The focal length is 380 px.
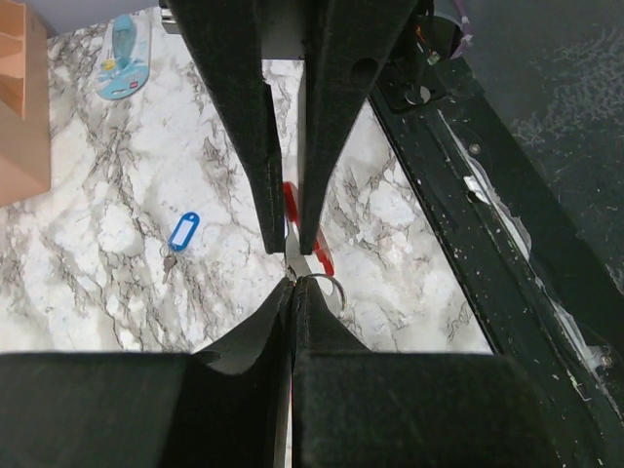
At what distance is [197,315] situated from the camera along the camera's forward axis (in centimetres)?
38.7

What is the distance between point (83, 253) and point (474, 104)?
0.49 metres

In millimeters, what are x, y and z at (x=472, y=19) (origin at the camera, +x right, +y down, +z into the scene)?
(211, -296, 511)

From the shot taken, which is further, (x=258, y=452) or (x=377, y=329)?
(x=377, y=329)

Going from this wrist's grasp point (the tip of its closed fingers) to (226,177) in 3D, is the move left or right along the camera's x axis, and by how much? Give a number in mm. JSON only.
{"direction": "left", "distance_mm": 98}

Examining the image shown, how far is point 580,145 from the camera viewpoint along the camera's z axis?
1.364 feet

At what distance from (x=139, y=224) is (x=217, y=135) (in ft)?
0.48

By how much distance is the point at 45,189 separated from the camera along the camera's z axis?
0.47 metres

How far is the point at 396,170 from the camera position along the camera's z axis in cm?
43.0

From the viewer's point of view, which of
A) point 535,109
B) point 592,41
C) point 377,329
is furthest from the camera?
point 592,41

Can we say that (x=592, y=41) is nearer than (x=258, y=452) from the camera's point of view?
No

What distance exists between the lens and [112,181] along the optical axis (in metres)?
0.47

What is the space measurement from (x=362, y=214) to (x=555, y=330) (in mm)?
211

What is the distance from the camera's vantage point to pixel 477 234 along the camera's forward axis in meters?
0.39

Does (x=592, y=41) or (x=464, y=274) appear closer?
(x=464, y=274)

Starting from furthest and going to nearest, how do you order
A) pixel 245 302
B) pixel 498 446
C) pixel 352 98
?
pixel 245 302 → pixel 352 98 → pixel 498 446

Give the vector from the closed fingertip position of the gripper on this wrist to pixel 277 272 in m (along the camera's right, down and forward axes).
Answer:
(-0.032, 0.016, 0.247)

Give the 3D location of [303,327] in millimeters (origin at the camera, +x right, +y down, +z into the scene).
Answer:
(-3, 21, 93)

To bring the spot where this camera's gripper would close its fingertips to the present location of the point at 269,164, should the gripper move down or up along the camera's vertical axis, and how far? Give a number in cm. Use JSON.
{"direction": "up", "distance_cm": 4.2}

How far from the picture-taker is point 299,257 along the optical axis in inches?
6.24

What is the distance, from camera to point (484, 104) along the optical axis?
45.1cm

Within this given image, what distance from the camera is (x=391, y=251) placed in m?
0.39

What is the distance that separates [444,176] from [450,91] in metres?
0.12

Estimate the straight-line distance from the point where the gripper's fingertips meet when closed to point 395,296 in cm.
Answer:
24.3

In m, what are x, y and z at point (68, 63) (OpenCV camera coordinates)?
(-0.372, -0.264, 0.569)

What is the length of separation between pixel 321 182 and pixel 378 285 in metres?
0.27

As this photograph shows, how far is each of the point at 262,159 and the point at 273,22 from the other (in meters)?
0.04
